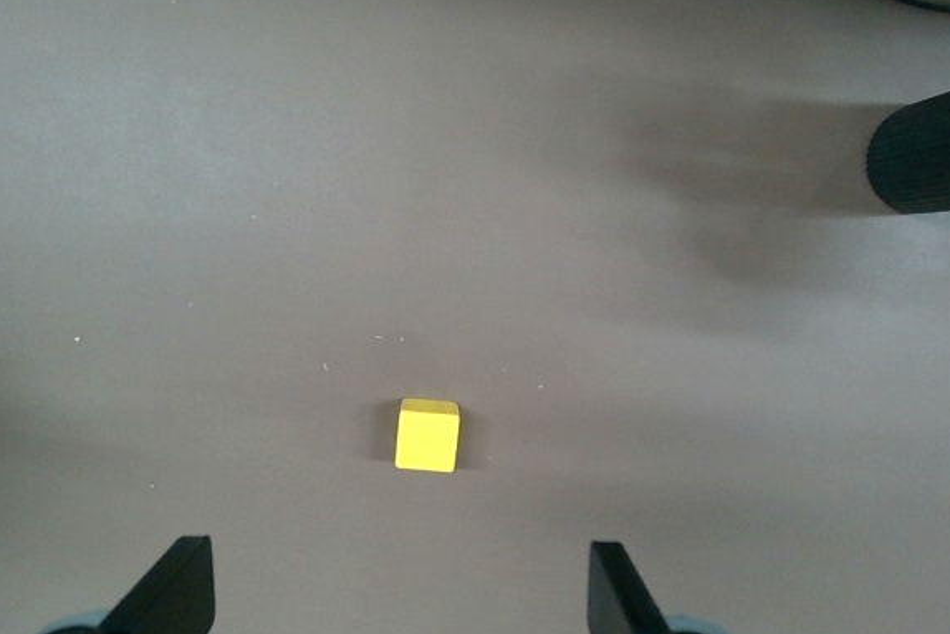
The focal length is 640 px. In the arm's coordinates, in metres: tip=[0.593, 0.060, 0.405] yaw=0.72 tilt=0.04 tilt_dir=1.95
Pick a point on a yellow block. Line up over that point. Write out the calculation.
Yellow block: pixel (429, 424)
Spot straight below the gripper: (427, 354)
Error right in the picture ≈ 0.001 m
Error up in the picture ≈ -0.052 m
Picture right, in the arm's axes = (cos(yaw), sin(yaw)) = (cos(0.72), sin(0.72)) = (0.752, 0.659)
Picture up, in the arm's axes = (-sin(yaw), cos(yaw)) = (-0.659, 0.752)
Move = error right × picture right + error up × picture up = 0.001 × (0.752, 0.659) + (-0.052) × (-0.659, 0.752) = (0.035, -0.038) m
New position = tip + move = (0.593, 0.060) + (0.035, -0.038) = (0.628, 0.022) m
Distance to move = √(0.035² + (-0.038)²) = 0.052 m
Lined up to begin with (within 0.02 m)? 0.052 ≥ 0.02, so no
